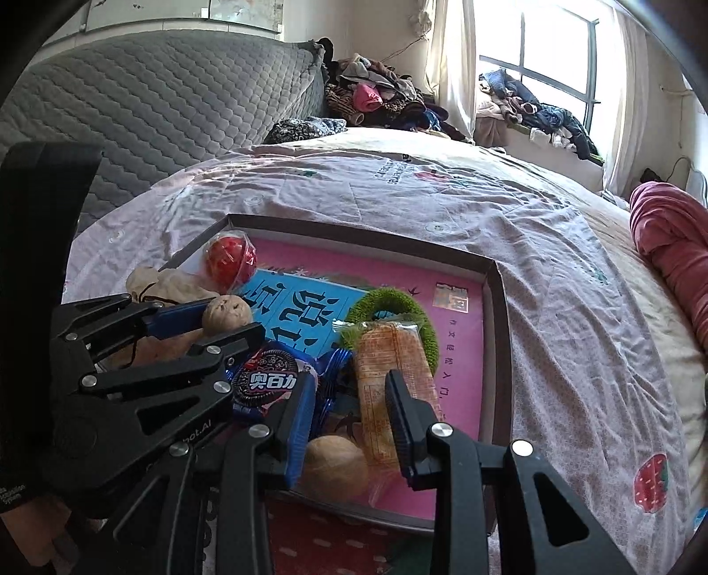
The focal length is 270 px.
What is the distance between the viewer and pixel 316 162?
50.4 cm

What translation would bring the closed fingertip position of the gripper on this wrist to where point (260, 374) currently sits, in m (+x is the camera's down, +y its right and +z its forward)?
(0.001, -0.053, 0.018)

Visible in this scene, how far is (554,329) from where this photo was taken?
20.4cm

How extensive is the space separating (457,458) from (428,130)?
1.771 m

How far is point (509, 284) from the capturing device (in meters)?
0.245

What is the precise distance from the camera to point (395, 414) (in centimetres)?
9.2

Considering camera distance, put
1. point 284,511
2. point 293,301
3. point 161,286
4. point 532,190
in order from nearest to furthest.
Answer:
point 284,511
point 161,286
point 293,301
point 532,190

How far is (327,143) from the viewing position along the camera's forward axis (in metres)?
0.819

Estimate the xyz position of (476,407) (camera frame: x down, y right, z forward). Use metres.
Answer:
(0.064, 0.082, 0.156)

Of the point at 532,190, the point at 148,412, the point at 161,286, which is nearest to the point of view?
the point at 148,412

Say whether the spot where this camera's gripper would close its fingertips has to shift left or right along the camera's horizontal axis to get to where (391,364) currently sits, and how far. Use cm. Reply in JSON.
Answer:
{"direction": "right", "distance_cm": 1.9}

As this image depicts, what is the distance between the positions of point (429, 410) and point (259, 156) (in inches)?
29.16

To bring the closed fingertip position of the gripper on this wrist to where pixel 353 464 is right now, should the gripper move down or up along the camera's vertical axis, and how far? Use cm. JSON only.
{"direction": "down", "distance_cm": 3.0}

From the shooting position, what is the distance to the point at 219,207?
1.216 feet

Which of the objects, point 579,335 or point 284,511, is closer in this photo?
point 284,511

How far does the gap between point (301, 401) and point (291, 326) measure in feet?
0.393

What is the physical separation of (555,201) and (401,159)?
1.326 ft

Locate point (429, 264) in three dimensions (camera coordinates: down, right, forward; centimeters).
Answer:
(-4.4, 7.6, 25.4)

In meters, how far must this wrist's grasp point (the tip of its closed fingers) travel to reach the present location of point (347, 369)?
0.031

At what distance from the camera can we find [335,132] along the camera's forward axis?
1044 mm

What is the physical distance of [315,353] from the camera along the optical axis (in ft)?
0.625

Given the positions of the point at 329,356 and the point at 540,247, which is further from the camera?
the point at 540,247

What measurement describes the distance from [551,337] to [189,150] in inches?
37.45

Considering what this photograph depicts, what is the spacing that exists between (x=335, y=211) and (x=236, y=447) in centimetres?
32.4

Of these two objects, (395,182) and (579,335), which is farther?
(395,182)

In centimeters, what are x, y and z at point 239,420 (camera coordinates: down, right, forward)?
(6.2, -6.2, 13.2)

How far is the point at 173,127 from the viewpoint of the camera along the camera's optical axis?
0.532m
